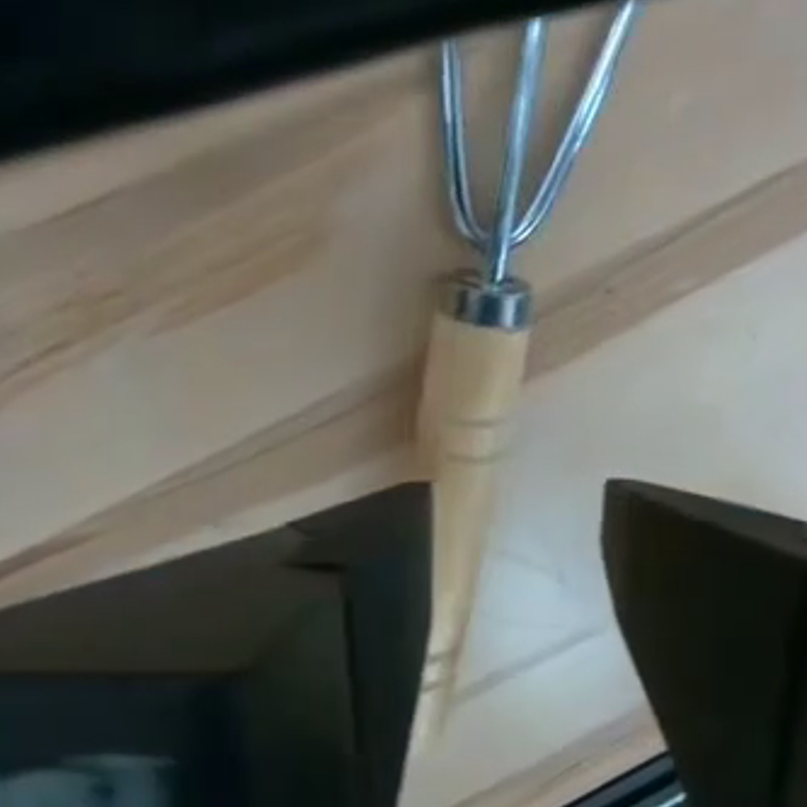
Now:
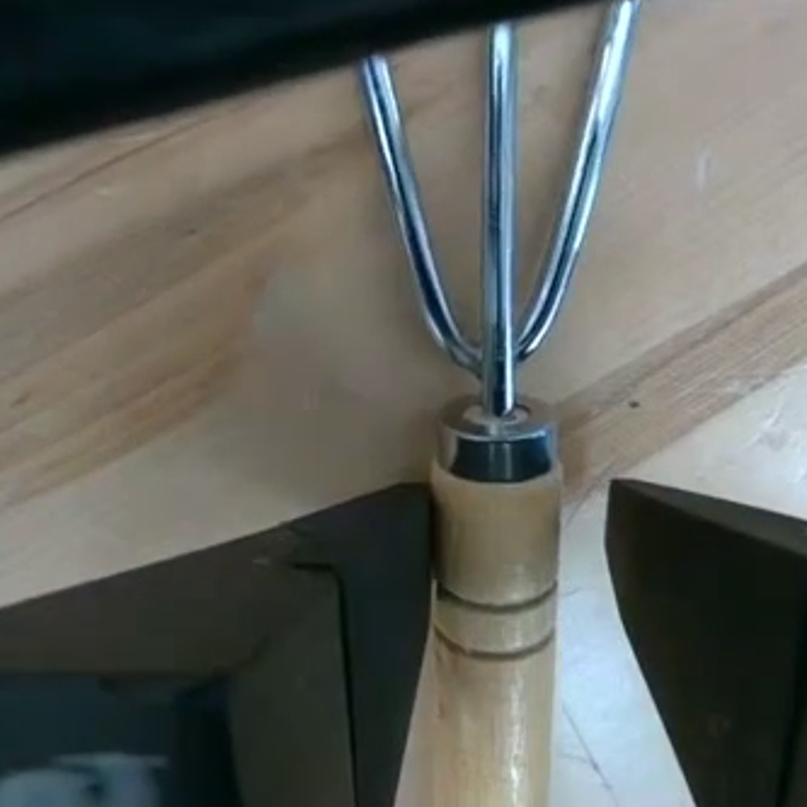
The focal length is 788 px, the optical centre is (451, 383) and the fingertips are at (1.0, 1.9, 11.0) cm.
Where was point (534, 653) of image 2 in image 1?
[491, 461]
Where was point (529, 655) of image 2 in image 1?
[488, 462]
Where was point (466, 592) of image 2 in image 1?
[447, 411]
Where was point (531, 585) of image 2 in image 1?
[498, 410]
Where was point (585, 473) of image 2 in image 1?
[557, 346]
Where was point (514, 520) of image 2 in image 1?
[490, 358]
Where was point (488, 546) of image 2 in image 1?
[468, 377]
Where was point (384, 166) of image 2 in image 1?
[441, 99]
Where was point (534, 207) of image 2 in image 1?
[546, 126]
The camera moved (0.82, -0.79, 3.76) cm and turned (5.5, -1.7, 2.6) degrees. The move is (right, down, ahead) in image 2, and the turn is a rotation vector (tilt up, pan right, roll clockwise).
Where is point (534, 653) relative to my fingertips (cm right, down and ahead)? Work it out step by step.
Match in image 1: (491, 461)
Lens distortion: small
Corrected for the turn = (491, 461) rotated by (-5.5, 1.7, -2.6) degrees = (521, 536)
Parallax in y = 536 - 653 = -117 px
Pixels from centre = 536 - 383 = 153 px
Depth = (focal length × move down - pixels from centre × move ahead) / parallax = (788 × (-0.79) - 153 × 3.76) / (-117) = (-622.52 - 575.28) / (-117) = -1197.8 / (-117) = 10.2 cm
Right of the camera = (x - centre x) × depth / focal length = (534 - 451) × 10.2 / 788 = 1.1 cm
Down from the camera = (y - centre y) × depth / focal length = (653 - 383) × 10.2 / 788 = 3.5 cm
Offset = (right, down, depth) - fingertips = (1.1, 3.5, 10.2) - (1.0, 1.9, 11.0) = (0.1, 1.6, -0.8) cm
If I closed now, would that point be between the fingertips? maybe
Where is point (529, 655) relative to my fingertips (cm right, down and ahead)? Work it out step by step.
Match in image 1: (488, 462)
Lens distortion: small
Corrected for the turn = (488, 462) rotated by (-5.5, 1.7, -2.6) degrees = (518, 537)
Parallax in y = 537 - 655 = -118 px
Pixels from centre = 537 - 383 = 154 px
Depth = (focal length × move down - pixels from centre × move ahead) / parallax = (788 × (-0.79) - 154 × 3.76) / (-118) = (-622.52 - 579.04) / (-118) = -1201.56 / (-118) = 10.2 cm
Right of the camera = (x - centre x) × depth / focal length = (529 - 451) × 10.2 / 788 = 1.0 cm
Down from the camera = (y - centre y) × depth / focal length = (655 - 383) × 10.2 / 788 = 3.5 cm
Offset = (right, down, depth) - fingertips = (1.0, 3.5, 10.2) - (1.0, 1.9, 11.0) = (0.0, 1.6, -0.8) cm
If I closed now, would that point be between the fingertips? maybe
